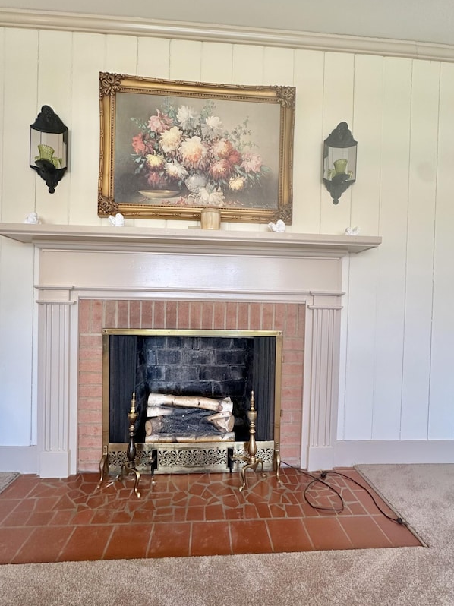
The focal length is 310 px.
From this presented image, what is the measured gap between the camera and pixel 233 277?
1860 mm

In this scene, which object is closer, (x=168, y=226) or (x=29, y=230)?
(x=29, y=230)

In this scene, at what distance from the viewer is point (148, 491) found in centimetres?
167

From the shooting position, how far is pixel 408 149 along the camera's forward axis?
6.67 ft

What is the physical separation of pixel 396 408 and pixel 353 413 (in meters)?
0.30

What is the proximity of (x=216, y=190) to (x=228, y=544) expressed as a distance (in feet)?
5.98

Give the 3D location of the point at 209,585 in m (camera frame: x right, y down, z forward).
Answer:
(-0.06, 1.05, 1.14)

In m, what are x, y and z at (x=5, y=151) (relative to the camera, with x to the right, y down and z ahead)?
(-1.30, -0.89, 1.83)

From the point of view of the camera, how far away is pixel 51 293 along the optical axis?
69.9 inches

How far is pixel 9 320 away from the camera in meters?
1.86

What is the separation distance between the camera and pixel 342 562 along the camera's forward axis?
1251mm

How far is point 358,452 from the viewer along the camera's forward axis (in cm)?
201

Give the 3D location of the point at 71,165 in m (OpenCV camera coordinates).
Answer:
(-0.93, -0.82, 1.86)

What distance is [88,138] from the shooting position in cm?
186

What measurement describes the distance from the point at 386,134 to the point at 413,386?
5.42 ft

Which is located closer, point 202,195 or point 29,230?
point 29,230

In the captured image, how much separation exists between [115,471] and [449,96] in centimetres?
316

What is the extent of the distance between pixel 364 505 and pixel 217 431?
0.86 m

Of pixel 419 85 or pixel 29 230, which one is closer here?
pixel 29 230

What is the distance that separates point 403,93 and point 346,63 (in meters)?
0.42

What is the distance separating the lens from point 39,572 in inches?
46.2
